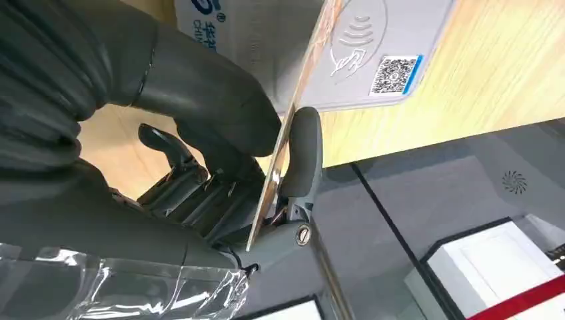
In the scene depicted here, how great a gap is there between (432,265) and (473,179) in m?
1.434

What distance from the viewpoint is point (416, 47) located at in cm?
13.8

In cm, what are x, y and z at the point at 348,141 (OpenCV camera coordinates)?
(4.9, -1.6, 21.8)

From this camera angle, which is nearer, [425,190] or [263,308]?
[425,190]

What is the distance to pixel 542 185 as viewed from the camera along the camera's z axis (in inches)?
38.22

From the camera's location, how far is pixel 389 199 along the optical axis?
1.956 metres

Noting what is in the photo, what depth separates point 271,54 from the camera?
12.3cm

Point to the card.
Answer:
[283,141]

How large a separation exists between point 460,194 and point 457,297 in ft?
4.261

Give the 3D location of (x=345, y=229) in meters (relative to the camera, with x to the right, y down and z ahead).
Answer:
(0.435, 0.468, 2.016)

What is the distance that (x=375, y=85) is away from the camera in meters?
0.148

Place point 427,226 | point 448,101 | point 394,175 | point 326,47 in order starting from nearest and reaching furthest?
point 326,47, point 448,101, point 394,175, point 427,226

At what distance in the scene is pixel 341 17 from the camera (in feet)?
0.385

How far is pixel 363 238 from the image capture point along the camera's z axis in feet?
7.284

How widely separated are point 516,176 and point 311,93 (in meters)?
1.246

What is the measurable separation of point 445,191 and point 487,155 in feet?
3.551

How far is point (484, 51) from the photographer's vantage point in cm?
19.6

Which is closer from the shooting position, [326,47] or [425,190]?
[326,47]
